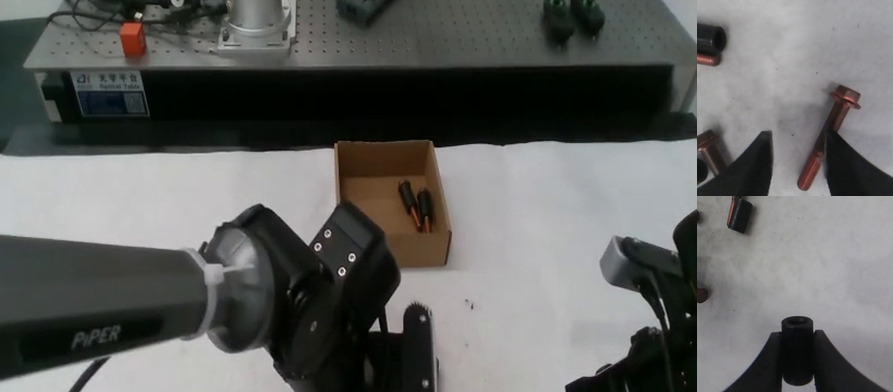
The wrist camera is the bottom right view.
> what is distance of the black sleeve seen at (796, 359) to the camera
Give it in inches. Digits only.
4.1
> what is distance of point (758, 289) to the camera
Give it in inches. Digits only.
9.0
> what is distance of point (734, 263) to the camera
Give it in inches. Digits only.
9.3
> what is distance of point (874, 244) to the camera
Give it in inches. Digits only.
7.1
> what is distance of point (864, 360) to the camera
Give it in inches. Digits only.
7.6
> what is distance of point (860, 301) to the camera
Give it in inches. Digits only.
7.5
